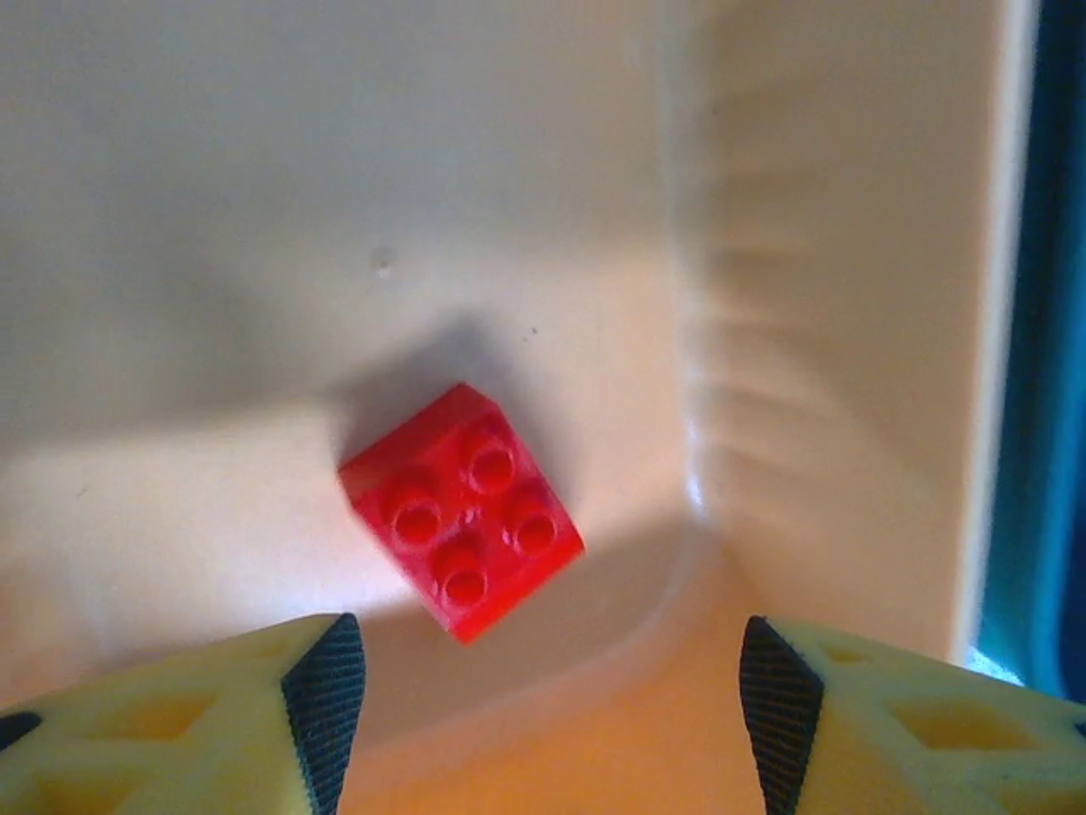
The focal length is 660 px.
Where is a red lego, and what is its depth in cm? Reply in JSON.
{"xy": [462, 510], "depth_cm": 12.1}
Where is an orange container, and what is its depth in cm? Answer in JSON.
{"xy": [815, 340], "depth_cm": 12.9}
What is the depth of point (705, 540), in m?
0.166
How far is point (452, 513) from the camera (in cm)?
12.1
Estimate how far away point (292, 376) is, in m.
0.120
